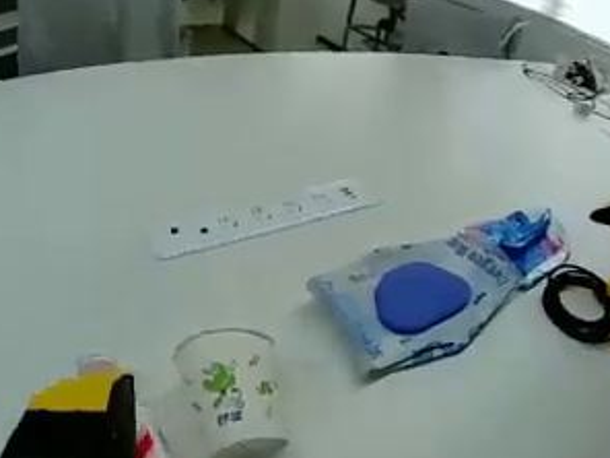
> Taking depth into account, what's the distance between the printed paper cup at (227, 393) and the small blue packet at (524, 242), in centimeters? Tell me briefly.
Straight line: 39.7 cm.
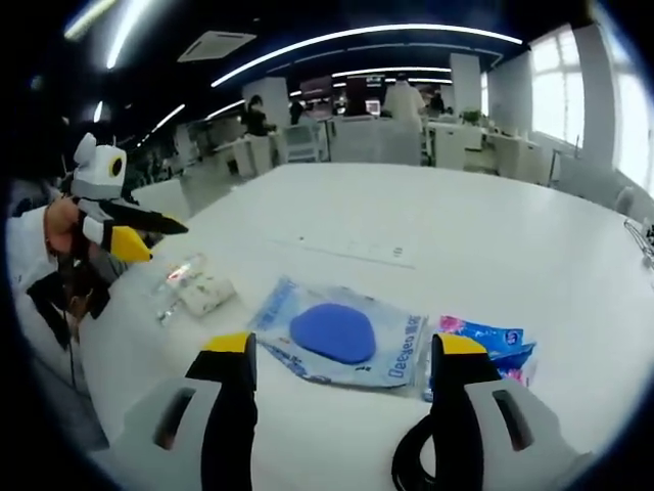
> Taking depth into account, what's the distance between the point at (430, 138) and the point at (195, 122), in centimeters? Tell me briefly.
Straight line: 517.3 cm.
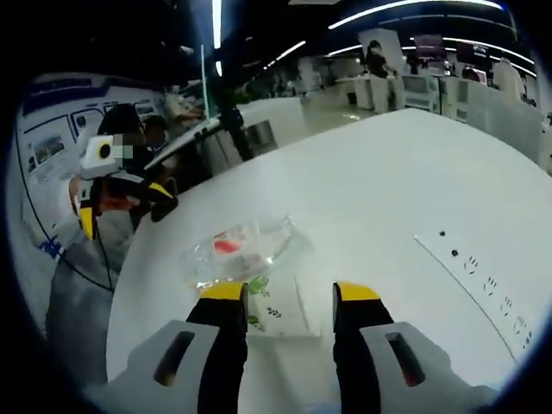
> Taking depth into account, what's the distance between the cup at (277, 313) and the bottle at (236, 251), in centimeters? Tell me briefly.
Straight line: 9.1 cm.
